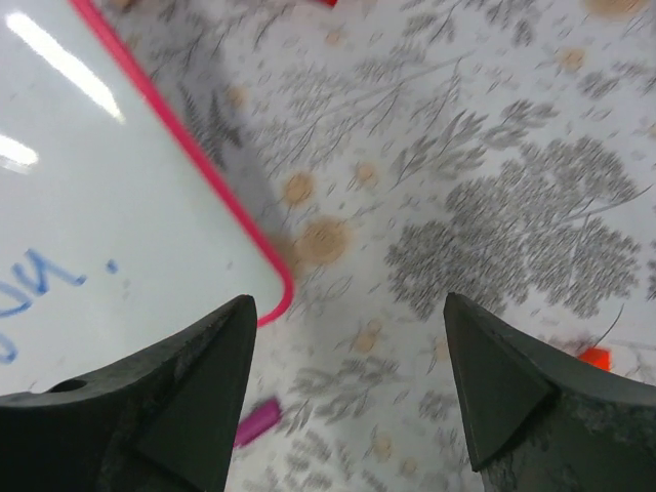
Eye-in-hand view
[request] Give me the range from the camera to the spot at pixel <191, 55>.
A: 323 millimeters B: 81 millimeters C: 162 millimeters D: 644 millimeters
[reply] A
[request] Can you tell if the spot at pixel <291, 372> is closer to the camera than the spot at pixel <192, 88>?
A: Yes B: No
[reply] A
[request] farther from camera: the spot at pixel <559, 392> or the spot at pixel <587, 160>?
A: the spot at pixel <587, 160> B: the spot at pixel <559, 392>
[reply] A
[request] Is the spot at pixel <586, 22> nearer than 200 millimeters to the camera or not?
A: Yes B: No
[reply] B
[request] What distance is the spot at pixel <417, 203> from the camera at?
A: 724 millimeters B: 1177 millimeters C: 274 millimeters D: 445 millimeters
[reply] C
